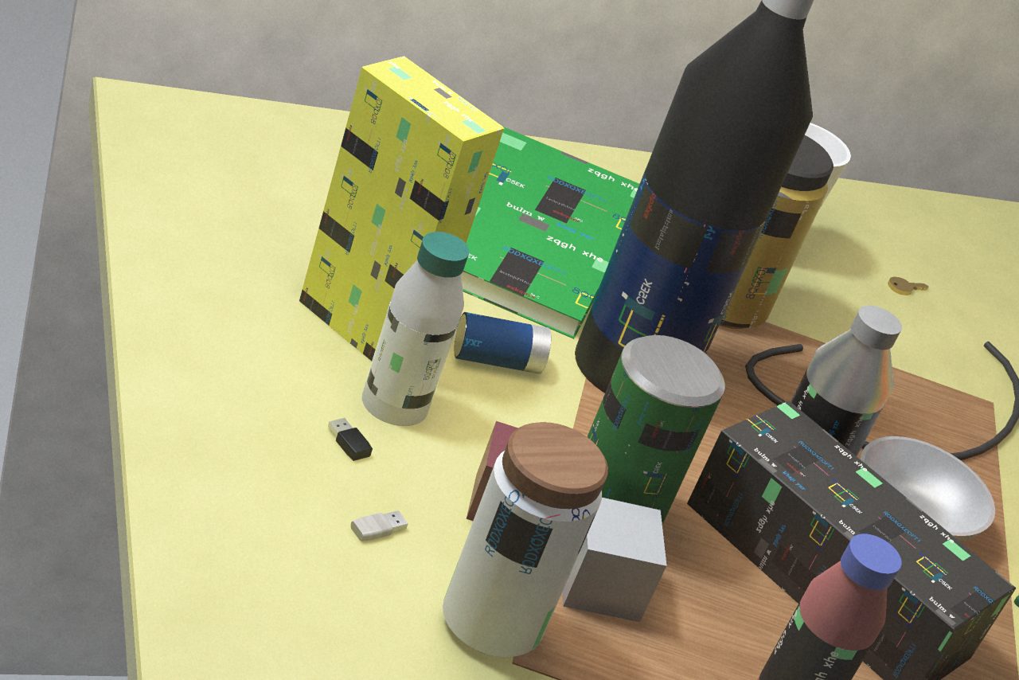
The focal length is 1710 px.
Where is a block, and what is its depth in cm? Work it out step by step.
Location: (618, 562)
Opposite edges: (599, 613), (644, 507)
Size in pixels = sqrt((644 - 599)**2 + (613 - 507)**2) = 115 px
True size ~ 6.9 cm
Distance = focal length * true size / size in pixels = 1710 * 6.9 / 115 = 102.6 cm
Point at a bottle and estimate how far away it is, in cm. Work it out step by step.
Location: (417, 333)
Opposite edges: (385, 317), (452, 339)
Size in pixels = sqrt((452 - 385)**2 + (339 - 317)**2) = 71 px
True size ~ 4.5 cm
Distance = focal length * true size / size in pixels = 1710 * 4.5 / 71 = 108.4 cm
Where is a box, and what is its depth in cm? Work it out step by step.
Location: (394, 193)
Opposite edges: (329, 189), (468, 235)
Size in pixels = sqrt((468 - 329)**2 + (235 - 189)**2) = 146 px
True size ~ 10.0 cm
Distance = focal length * true size / size in pixels = 1710 * 10.0 / 146 = 117.1 cm
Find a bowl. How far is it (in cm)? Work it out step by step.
Location: (934, 483)
Opposite edges: (883, 437), (990, 525)
Size in pixels = sqrt((990 - 883)**2 + (525 - 437)**2) = 139 px
True size ~ 9.5 cm
Distance = focal length * true size / size in pixels = 1710 * 9.5 / 139 = 116.9 cm
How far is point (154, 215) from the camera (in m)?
1.221
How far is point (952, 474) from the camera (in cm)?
120.9
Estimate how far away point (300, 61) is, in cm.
150.0
